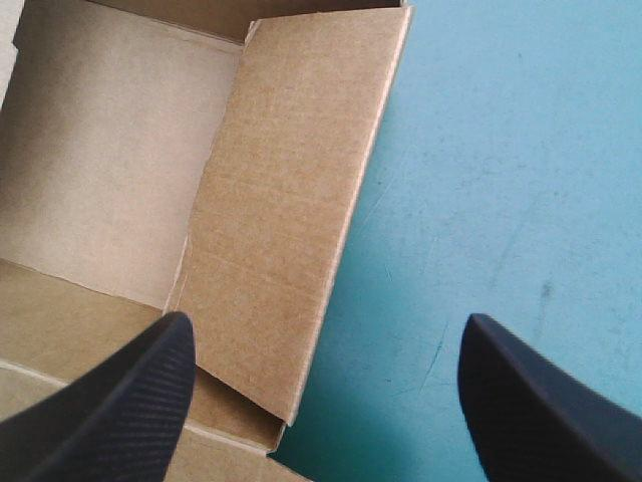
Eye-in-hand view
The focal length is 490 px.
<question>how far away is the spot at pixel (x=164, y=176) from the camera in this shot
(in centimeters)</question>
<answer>It's roughly 31.9 centimetres from the lens.</answer>
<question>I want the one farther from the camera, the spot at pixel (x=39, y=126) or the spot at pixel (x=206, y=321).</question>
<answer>The spot at pixel (x=39, y=126) is further away.</answer>
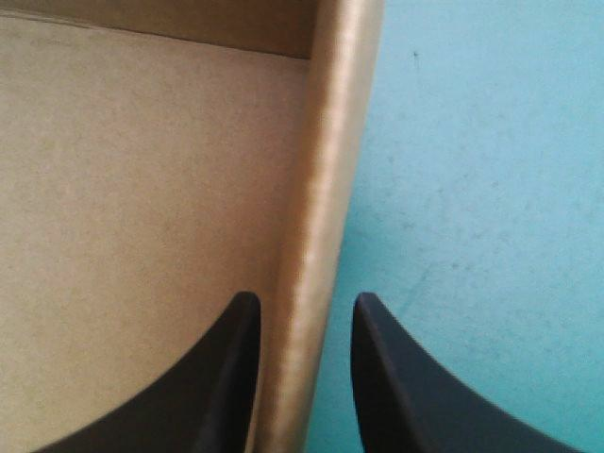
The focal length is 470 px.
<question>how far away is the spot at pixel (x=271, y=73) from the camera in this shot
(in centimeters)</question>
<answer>It's roughly 17.9 centimetres from the lens.</answer>
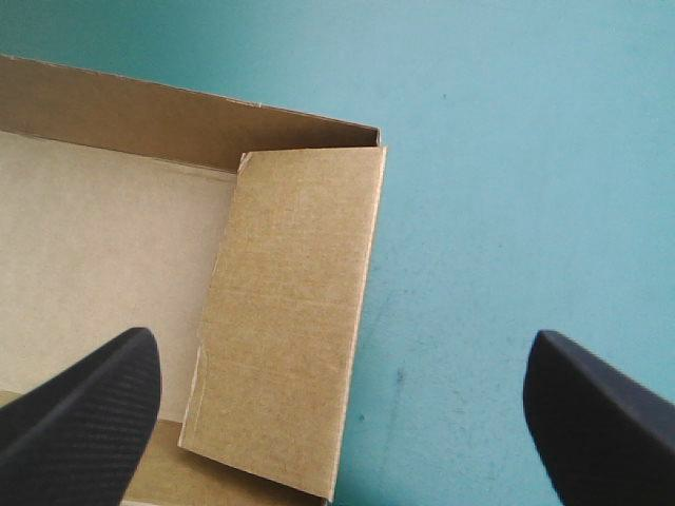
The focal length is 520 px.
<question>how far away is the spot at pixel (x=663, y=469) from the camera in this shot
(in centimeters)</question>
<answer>It's roughly 7.5 centimetres from the lens.</answer>
